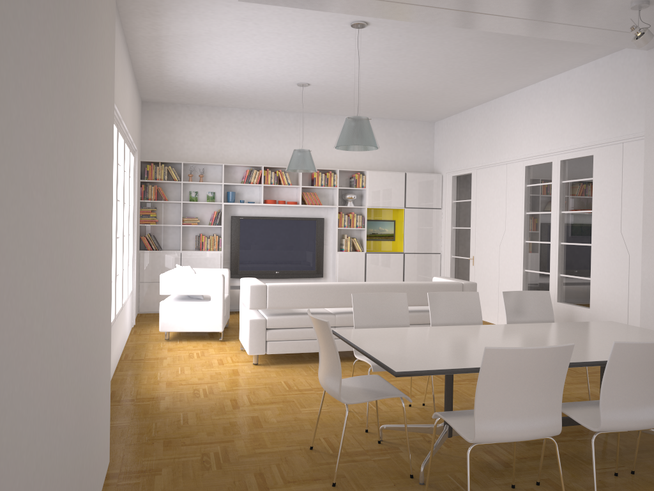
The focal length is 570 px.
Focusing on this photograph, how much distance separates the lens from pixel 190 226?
9.37 m

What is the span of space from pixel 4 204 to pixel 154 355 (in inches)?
211

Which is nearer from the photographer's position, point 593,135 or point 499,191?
point 593,135

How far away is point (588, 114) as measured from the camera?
6852 mm

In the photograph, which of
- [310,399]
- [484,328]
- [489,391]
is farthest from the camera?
[310,399]

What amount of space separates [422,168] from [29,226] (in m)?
9.82

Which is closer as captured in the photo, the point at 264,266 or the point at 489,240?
the point at 489,240

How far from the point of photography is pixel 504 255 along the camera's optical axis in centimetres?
854

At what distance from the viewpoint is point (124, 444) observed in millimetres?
3740

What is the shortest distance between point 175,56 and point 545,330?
5.26 meters

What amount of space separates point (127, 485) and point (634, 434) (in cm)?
346

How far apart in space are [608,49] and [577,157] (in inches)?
51.6

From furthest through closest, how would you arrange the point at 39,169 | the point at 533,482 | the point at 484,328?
the point at 484,328 → the point at 533,482 → the point at 39,169

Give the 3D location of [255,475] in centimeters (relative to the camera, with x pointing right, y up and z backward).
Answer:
(-42, -141, -330)

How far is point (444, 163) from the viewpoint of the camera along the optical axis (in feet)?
34.4

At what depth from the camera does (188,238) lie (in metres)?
9.64

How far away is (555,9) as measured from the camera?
4.78m

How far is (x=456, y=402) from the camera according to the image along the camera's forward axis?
15.6 ft

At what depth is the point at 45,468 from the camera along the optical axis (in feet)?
5.48

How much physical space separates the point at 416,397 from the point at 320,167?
241 inches

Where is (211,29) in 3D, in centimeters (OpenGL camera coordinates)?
(-122, 214, -594)

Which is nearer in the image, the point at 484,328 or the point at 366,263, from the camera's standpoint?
the point at 484,328

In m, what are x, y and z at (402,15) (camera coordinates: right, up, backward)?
(0.66, 1.91, -4.97)
